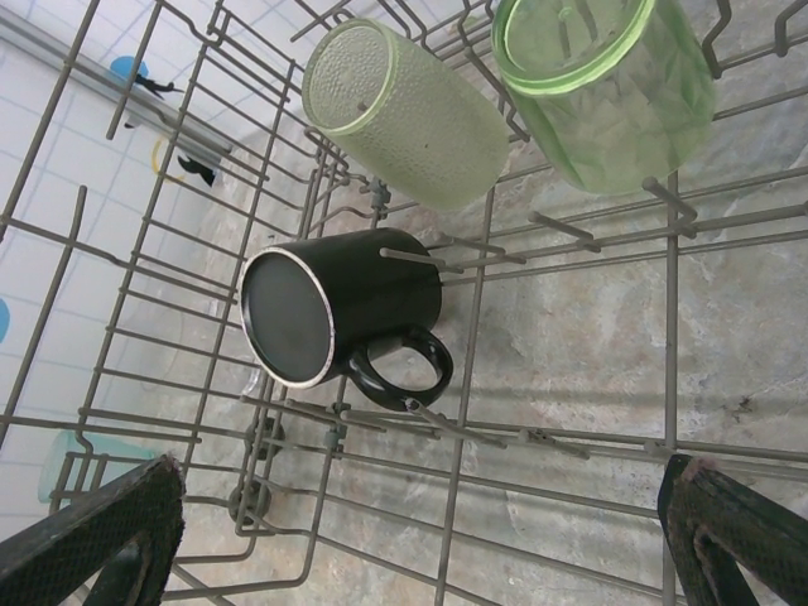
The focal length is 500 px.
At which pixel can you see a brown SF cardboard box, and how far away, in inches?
This image doesn't seem to have a brown SF cardboard box in it.

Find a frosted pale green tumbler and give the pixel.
(x=404, y=114)

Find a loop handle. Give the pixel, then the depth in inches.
(x=439, y=359), 11.5 inches

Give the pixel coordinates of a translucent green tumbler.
(x=606, y=76)

